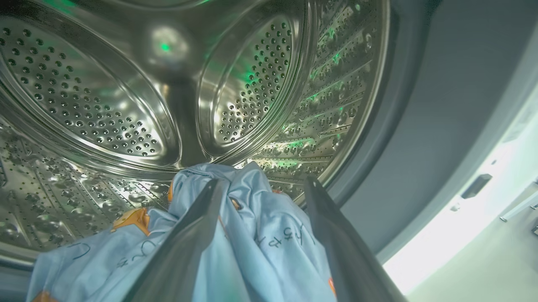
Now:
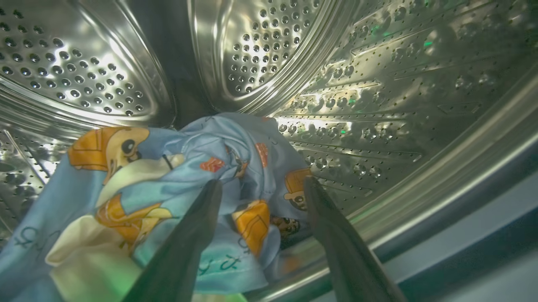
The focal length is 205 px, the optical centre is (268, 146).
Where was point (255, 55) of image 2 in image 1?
[237, 117]
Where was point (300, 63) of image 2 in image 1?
[268, 123]
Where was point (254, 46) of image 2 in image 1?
[237, 112]
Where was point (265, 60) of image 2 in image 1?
[244, 121]
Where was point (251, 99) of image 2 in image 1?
[234, 146]
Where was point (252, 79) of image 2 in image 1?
[235, 133]
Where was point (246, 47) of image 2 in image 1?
[231, 113]
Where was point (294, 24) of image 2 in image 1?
[263, 99]
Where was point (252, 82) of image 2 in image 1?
[235, 134]
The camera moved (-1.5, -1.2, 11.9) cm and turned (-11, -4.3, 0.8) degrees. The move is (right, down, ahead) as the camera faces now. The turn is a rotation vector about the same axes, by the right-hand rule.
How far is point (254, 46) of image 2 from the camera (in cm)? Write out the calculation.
In image 1: (237, 112)
Lens distortion: small
With the camera's turn undone = (237, 112) rotated by (11, 4.3, -0.8) degrees = (251, 71)
Shift in y = 71 - 46 = 25 px
Pixels from centre = 71 - 146 = -75 px
Depth = (focal length × move down - pixels from centre × move ahead) / shift = (205 × (-1.2) - (-75) × 11.9) / 25 = (-246 - (-892.5)) / 25 = 646.5 / 25 = 25.9 cm
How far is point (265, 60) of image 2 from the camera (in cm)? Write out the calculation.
In image 1: (244, 121)
Lens distortion: small
With the camera's turn undone = (244, 121) rotated by (11, 4.3, -0.8) degrees = (258, 80)
Shift in y = 80 - 60 = 20 px
Pixels from centre = 80 - 146 = -66 px
Depth = (focal length × move down - pixels from centre × move ahead) / shift = (205 × (-1.2) - (-66) × 11.9) / 20 = (-246 - (-785.4)) / 20 = 539.4 / 20 = 27.0 cm
